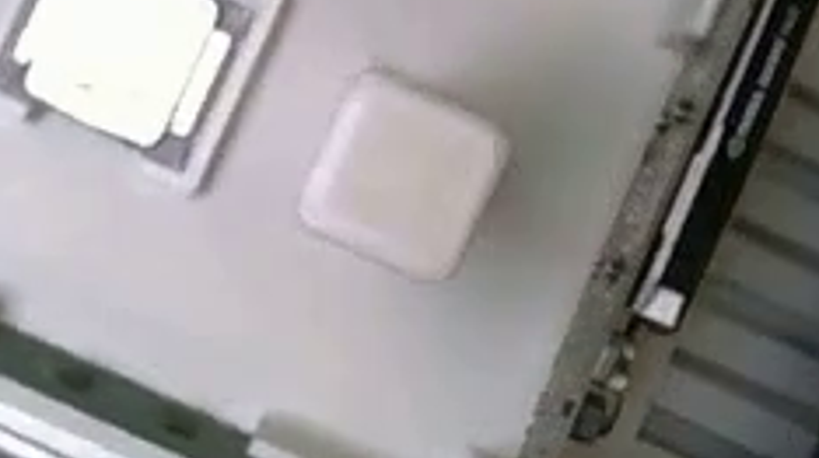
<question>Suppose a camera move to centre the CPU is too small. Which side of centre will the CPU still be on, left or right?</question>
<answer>Left.</answer>
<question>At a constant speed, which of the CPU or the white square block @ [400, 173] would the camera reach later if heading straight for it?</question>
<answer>The CPU.</answer>
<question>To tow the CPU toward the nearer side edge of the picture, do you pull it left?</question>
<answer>Yes.</answer>
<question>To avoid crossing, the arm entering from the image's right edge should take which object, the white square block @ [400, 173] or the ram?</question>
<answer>The ram.</answer>
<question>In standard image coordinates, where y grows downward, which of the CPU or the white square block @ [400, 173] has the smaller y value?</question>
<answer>The CPU.</answer>
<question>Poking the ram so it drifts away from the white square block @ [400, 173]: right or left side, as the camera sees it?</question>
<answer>Left.</answer>
